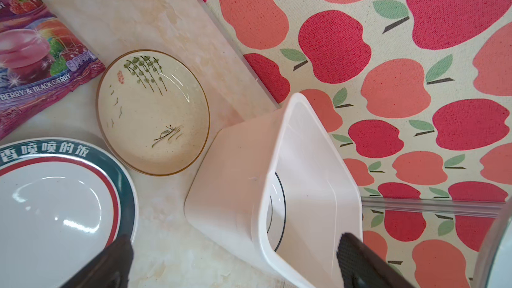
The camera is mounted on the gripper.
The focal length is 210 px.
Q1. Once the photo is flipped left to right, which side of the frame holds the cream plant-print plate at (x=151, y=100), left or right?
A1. right

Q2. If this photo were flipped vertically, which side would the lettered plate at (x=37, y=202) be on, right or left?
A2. left

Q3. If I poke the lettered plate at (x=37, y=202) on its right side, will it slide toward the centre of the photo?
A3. no

